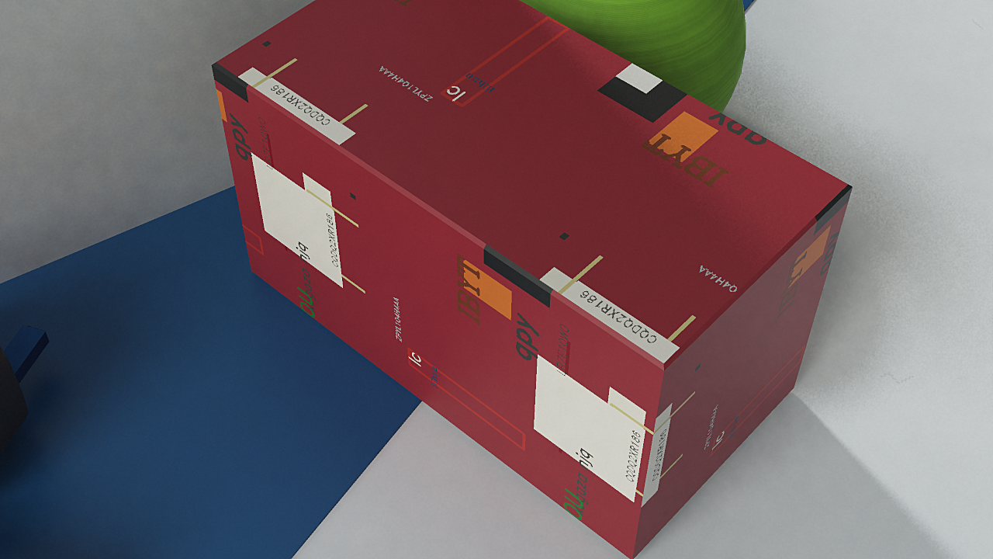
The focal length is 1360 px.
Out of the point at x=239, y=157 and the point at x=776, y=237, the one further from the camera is the point at x=239, y=157.
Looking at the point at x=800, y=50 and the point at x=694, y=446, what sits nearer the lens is the point at x=694, y=446.
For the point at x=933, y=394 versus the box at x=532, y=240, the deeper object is the point at x=933, y=394.
